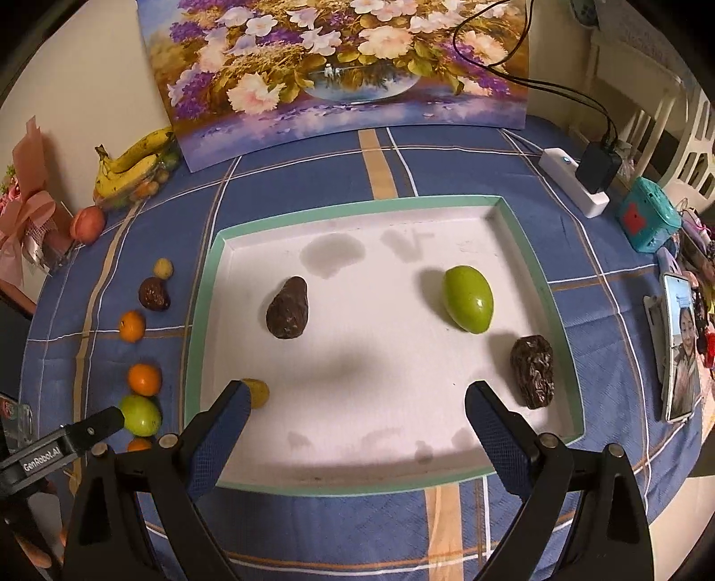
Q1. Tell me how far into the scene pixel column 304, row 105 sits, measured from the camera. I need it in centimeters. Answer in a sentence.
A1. The z-distance from the camera to pixel column 304, row 105 is 31.4 cm.

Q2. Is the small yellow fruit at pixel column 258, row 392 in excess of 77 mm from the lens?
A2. yep

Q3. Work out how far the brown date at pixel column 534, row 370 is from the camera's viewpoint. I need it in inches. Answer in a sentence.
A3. Measured from the camera, the brown date at pixel column 534, row 370 is 6.2 in away.

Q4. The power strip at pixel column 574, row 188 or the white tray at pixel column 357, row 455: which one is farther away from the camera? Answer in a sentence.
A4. Of the power strip at pixel column 574, row 188 and the white tray at pixel column 357, row 455, the one farther from the camera is the power strip.

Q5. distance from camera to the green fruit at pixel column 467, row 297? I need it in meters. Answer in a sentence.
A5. From where the picture was taken, the green fruit at pixel column 467, row 297 is about 0.182 m away.

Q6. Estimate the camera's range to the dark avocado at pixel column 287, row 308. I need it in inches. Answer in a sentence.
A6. From where the picture was taken, the dark avocado at pixel column 287, row 308 is about 7.7 in away.

